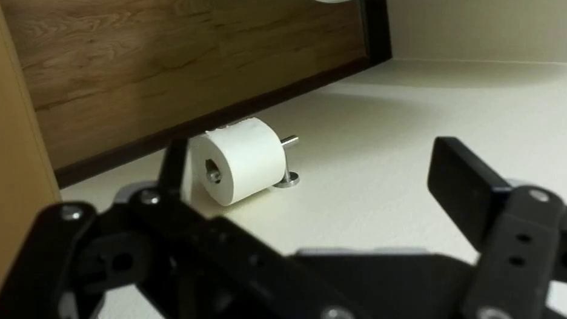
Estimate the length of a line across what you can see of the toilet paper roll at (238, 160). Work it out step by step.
True size ≈ 11.2 cm
Edge pixels: (223, 128), (253, 193)
Apparent size = √((253 − 223)² + (193 − 128)²) = 72 px
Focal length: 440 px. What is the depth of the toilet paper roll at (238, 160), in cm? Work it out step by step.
Distance = focal length × true size / apparent size = 440 × 11.2 / 72 = 68.4 cm
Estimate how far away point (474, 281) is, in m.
0.08
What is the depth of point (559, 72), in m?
1.08
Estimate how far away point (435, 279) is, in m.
0.09
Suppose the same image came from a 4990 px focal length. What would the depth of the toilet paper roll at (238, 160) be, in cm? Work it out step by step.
Distance = focal length × true size / apparent size = 4990 × 11.2 / 72 = 776.2 cm
